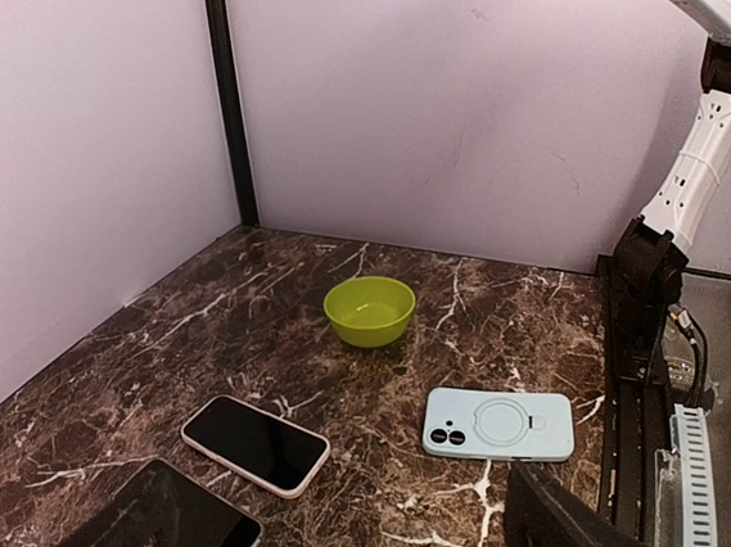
Distance the end effector must still advance to draw level with the pale blue case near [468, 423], in millimeters? A rough figure will do. Just the number.
Answer: 239
I need to center on the pale blue case. Shift left or right?
Answer: right
